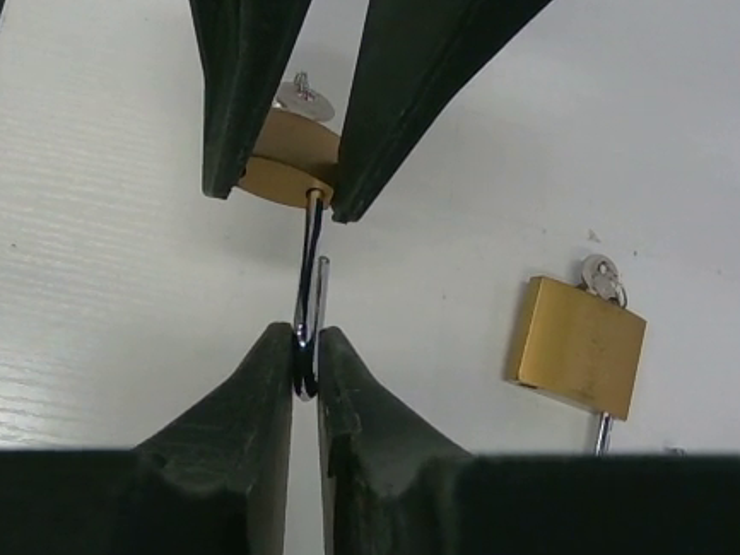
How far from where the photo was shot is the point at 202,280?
0.244 meters

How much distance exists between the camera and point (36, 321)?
0.220m

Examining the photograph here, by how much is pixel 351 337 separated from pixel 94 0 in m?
0.166

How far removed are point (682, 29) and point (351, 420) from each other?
36.2cm

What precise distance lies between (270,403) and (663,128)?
1.033 ft

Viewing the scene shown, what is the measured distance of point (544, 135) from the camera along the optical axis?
31.9 centimetres

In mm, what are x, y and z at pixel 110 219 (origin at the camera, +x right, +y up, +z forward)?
(-95, 21, 236)

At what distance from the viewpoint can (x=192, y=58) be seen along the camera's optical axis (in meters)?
0.261

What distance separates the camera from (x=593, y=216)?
0.321 metres

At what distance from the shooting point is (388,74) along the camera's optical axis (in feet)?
0.503

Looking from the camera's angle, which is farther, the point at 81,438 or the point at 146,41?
the point at 146,41

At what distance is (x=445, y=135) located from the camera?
298 mm

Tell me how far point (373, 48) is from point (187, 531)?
0.466 feet

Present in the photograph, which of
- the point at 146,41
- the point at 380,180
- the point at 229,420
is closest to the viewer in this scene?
the point at 229,420

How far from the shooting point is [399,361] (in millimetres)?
268

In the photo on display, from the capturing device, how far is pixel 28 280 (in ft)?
0.725

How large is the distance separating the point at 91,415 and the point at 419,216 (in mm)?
151

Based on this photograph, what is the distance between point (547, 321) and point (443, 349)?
0.143 ft

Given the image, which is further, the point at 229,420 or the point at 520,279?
the point at 520,279

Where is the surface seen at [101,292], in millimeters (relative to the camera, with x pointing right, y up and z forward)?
(-95, -6, 230)

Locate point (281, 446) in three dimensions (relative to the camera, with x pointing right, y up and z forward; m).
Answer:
(-0.013, -0.024, 0.095)

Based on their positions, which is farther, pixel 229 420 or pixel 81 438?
pixel 81 438

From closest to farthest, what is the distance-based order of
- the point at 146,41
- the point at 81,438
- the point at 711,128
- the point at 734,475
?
the point at 734,475, the point at 81,438, the point at 146,41, the point at 711,128
